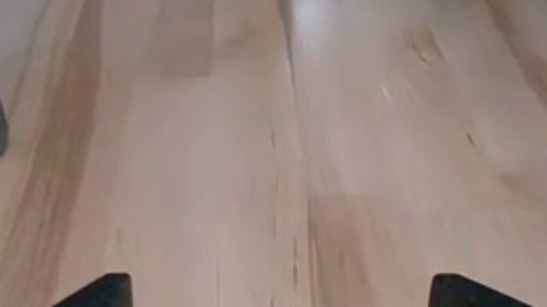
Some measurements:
estimated depth of pixel [431, 183]: 0.31 m.
pixel [209, 74] z distance from camera: 0.39 m.
pixel [8, 252] range from camera: 0.28 m.
which nearer pixel [318, 284] vs pixel [137, 96]: Pixel [318, 284].
pixel [542, 16] → pixel [431, 183] length: 0.19 m.
pixel [542, 16] depth value: 0.44 m.
